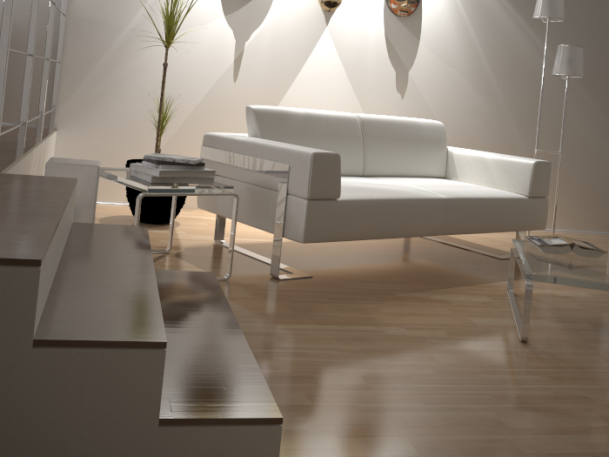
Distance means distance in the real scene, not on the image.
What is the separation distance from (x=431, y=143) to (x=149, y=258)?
8.89 feet

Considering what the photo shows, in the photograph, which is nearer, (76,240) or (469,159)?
(76,240)

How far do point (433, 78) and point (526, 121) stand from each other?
2.60 feet

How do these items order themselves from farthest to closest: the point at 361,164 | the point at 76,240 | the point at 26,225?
the point at 361,164 → the point at 76,240 → the point at 26,225

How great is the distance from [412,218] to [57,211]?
2.03 m

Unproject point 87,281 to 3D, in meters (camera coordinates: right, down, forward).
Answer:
(-0.53, 0.13, 1.94)

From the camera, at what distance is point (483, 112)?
17.7 ft

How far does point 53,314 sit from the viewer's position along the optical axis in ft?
5.46

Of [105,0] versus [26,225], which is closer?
[26,225]

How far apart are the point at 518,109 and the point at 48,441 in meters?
4.59

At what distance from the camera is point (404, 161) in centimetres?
444

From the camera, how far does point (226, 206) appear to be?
3.73m

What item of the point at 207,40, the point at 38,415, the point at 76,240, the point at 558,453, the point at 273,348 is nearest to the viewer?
the point at 38,415

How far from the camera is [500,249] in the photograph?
15.5 feet

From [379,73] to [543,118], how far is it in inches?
51.5

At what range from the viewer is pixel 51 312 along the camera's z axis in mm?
1675

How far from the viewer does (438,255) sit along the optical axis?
14.2ft

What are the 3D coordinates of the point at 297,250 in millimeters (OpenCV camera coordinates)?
(-38, 108, 4088)

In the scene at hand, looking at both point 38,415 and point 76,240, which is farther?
point 76,240

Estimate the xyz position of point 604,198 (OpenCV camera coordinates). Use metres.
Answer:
(2.25, -0.23, 5.76)

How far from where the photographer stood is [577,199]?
5712 millimetres

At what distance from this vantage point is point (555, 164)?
221 inches

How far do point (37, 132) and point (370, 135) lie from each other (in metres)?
1.80
